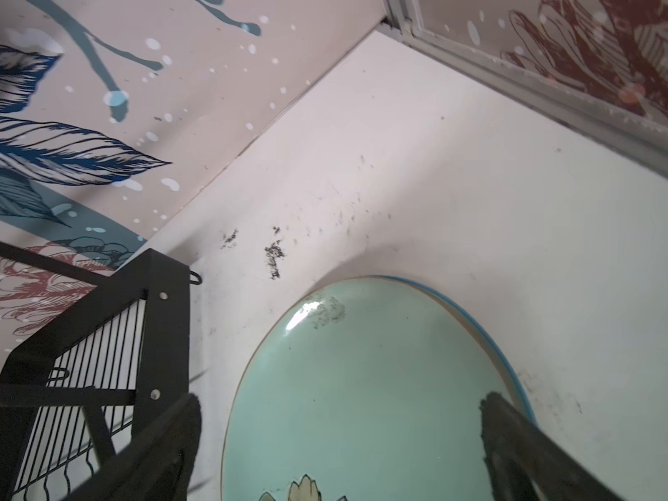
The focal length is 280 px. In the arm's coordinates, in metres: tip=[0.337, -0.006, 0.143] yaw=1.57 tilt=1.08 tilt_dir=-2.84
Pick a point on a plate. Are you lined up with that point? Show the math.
Plate: at (367, 381)
Where the gripper would land, going straight down: (422, 414)
Gap right in the image: about -0.037 m
Gap up in the image: about 0.021 m
Image right, in the arm's axes = (cos(yaw), sin(yaw)) = (cos(1.57), sin(1.57)) = (0.001, 1.000)
Image up, in the arm's axes = (-sin(yaw), cos(yaw)) = (-1.000, 0.001)
Move = gap right * image right + gap up * image up = -0.037 * (0.001, 1.000) + 0.021 * (-1.000, 0.001) = (-0.021, -0.037) m
New position = tip + move = (0.337, -0.006) + (-0.021, -0.037) = (0.316, -0.043) m
Distance to move = sqrt((-0.021)^2 + (-0.037)^2) = 0.043 m
Lined up (within 0.02 m)? 0.043 >= 0.02, so no
